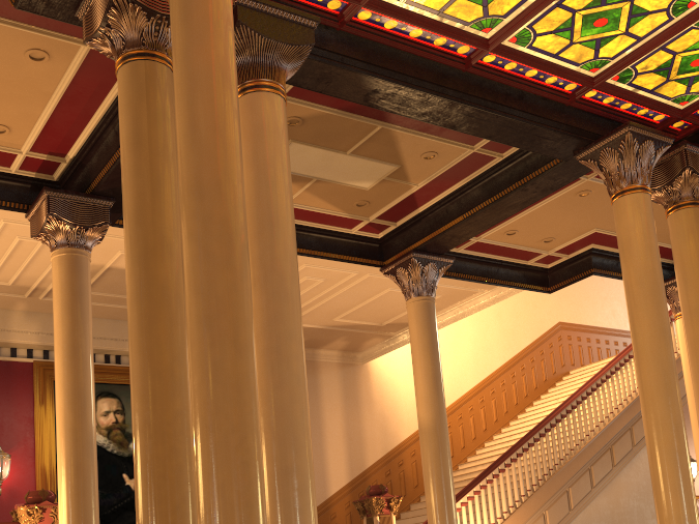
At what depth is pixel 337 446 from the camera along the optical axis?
51.6 ft

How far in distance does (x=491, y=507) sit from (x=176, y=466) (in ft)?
26.6

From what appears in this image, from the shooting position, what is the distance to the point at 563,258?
1257 cm

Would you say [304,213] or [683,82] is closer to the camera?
[683,82]

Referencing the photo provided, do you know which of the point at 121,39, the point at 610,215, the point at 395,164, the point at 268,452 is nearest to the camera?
the point at 268,452

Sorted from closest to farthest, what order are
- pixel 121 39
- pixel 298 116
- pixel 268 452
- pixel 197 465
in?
pixel 197 465
pixel 268 452
pixel 121 39
pixel 298 116

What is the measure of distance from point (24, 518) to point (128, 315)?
4.33m

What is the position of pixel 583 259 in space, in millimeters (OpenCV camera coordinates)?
(3195, -22, 12496)

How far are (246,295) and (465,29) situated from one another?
11.9 feet

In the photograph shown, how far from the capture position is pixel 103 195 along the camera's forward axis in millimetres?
8846

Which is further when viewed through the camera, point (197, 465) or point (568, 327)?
point (568, 327)

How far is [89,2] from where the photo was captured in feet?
20.3

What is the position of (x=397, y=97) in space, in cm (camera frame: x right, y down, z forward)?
(37, -131, 775)

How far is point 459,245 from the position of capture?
11790 mm

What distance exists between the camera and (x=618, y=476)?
1397 cm

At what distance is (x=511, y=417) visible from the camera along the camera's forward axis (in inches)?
721

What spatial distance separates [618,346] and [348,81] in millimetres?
15354

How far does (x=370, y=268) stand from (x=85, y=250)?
4.75 metres

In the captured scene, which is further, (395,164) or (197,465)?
(395,164)

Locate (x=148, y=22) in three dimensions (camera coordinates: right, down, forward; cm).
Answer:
(-126, -145, 597)

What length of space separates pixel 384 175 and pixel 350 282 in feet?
11.5

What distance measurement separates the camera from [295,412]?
18.4 feet

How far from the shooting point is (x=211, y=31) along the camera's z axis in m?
5.21
